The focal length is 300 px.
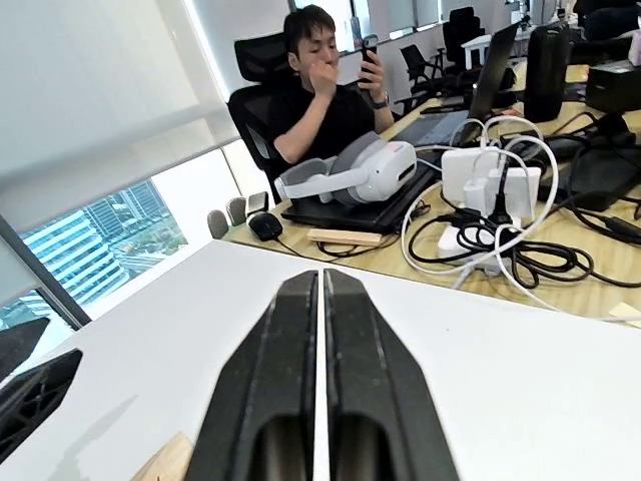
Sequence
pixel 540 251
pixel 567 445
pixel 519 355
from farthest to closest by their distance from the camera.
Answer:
pixel 540 251
pixel 519 355
pixel 567 445

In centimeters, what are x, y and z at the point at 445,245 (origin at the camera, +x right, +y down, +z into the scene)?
(17.3, -1.9, 42.0)

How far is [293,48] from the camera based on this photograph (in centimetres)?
106.8

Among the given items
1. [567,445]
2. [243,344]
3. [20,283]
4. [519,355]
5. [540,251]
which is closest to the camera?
[243,344]

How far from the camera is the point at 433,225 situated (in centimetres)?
51.1

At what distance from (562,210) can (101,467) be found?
66.8 cm

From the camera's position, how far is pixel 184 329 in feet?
1.48

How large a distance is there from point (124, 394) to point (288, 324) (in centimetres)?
41.6

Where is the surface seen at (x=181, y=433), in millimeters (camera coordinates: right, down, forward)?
(-139, 177, 308)

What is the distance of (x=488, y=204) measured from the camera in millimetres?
430

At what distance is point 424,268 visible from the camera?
432 mm

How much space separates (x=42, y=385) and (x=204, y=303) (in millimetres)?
309

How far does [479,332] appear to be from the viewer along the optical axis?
317 millimetres

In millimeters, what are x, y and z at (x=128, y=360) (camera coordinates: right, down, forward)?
(-269, 143, 430)

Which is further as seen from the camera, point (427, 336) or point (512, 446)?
point (427, 336)

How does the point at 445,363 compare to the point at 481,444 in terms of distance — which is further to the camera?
the point at 445,363

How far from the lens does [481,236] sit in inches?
15.58

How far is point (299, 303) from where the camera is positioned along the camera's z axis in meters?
0.07

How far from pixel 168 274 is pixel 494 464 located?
59.8 cm

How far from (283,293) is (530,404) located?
0.895 feet

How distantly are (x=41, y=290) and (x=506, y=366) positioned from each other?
1.58 m

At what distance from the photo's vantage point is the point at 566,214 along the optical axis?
451 millimetres

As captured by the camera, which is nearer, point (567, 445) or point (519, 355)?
point (567, 445)
